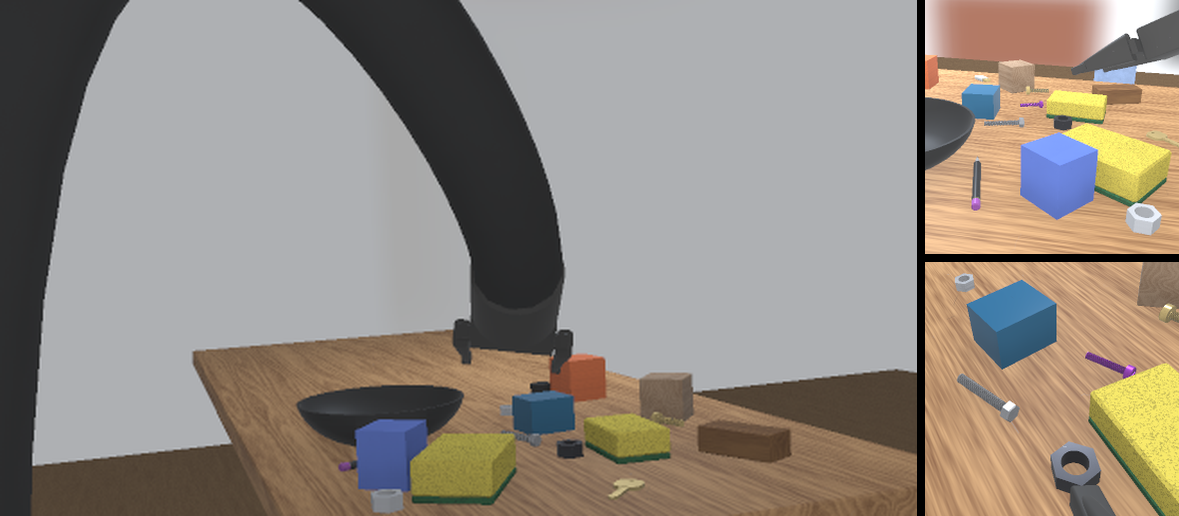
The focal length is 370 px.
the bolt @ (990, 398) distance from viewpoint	26 cm
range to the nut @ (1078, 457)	24 cm
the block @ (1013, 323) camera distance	27 cm
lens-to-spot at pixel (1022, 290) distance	30 cm
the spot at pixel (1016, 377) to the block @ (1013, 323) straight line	4 cm
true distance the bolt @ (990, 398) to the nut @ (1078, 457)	7 cm
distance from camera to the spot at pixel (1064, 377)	29 cm
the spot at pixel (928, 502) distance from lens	22 cm
